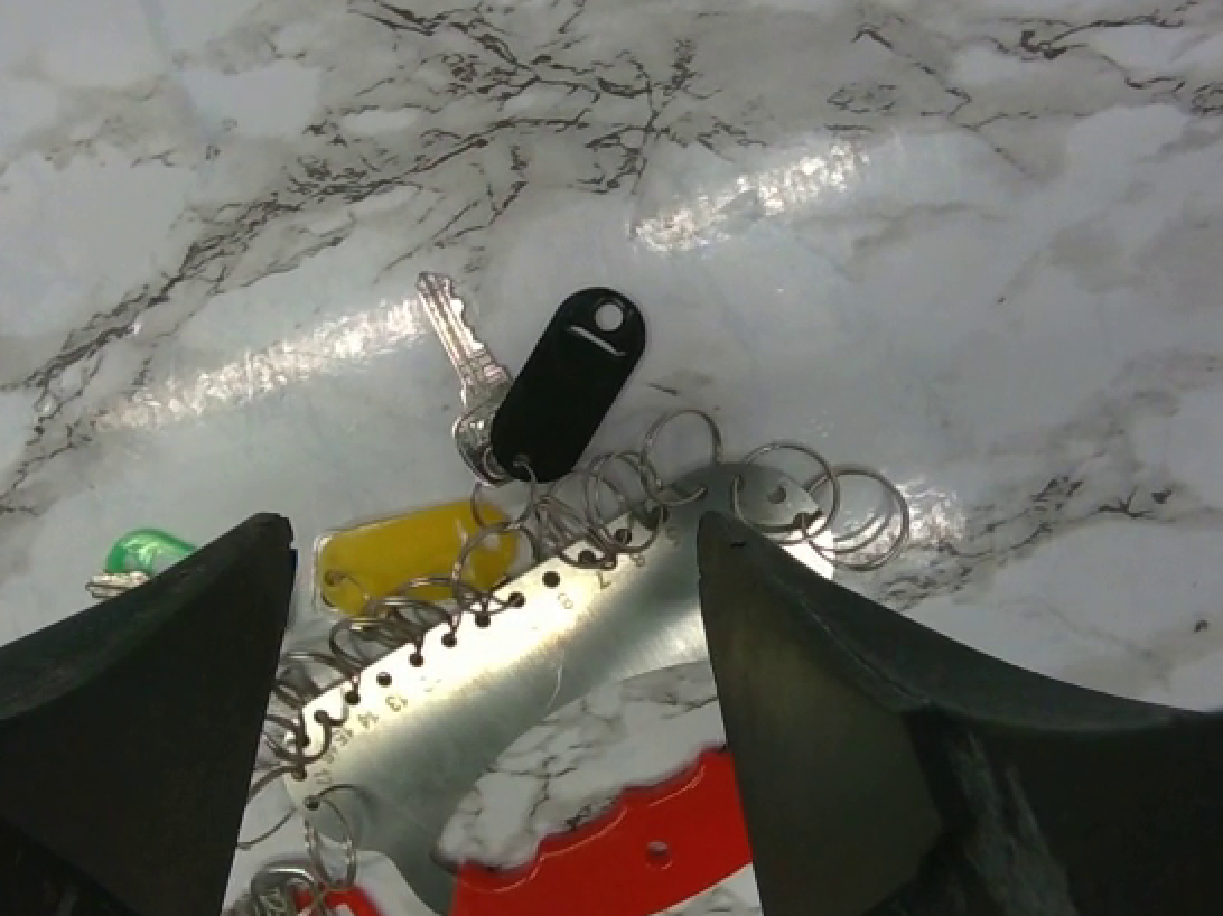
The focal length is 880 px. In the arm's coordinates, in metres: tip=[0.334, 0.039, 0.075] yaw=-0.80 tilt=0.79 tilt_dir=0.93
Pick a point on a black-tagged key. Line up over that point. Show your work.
Black-tagged key: at (581, 361)
Where the gripper would land: (540, 476)
Gap right in the image ≈ 0.010 m
Gap up in the image ≈ 0.027 m
Image right, in the arm's axes = (cos(yaw), sin(yaw)) = (cos(-0.80), sin(-0.80)) = (0.697, -0.717)
Image up, in the arm's axes = (-sin(yaw), cos(yaw)) = (0.717, 0.697)
Move = gap right · image right + gap up · image up = 0.010 · (0.697, -0.717) + 0.027 · (0.717, 0.697) = (0.026, 0.012) m
Target = tip + move = (0.334, 0.039) + (0.026, 0.012) = (0.360, 0.051) m
Length of the move = √(0.026² + 0.012²) = 0.029 m
Lined up to begin with (within 0.02 m)? 0.029 ≥ 0.02, so no
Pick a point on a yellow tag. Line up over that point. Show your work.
Yellow tag: at (368, 558)
Where the gripper would land: (540, 476)
Gap right in the image ≈ -0.044 m
Gap up in the image ≈ -0.021 m
Image right, in the arm's axes = (cos(yaw), sin(yaw)) = (cos(-0.80), sin(-0.80)) = (0.697, -0.717)
Image up, in the arm's axes = (-sin(yaw), cos(yaw)) = (0.717, 0.697)
Move = gap right · image right + gap up · image up = -0.044 · (0.697, -0.717) + (-0.021) · (0.717, 0.697) = (-0.046, 0.017) m
Target = tip + move = (0.334, 0.039) + (-0.046, 0.017) = (0.288, 0.056) m
Length of the move = √((-0.046)² + 0.017²) = 0.049 m
Lined up to begin with (within 0.02 m)? 0.049 ≥ 0.02, so no
